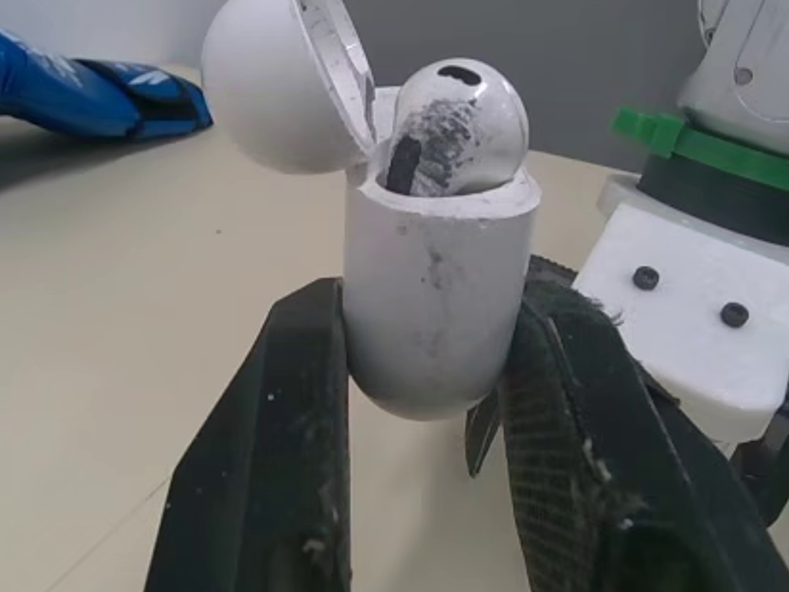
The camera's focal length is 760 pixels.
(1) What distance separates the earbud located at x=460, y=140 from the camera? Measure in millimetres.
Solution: 75 millimetres.
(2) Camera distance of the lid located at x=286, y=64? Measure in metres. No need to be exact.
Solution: 0.07 metres.
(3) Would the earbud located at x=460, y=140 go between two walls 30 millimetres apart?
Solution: Yes.
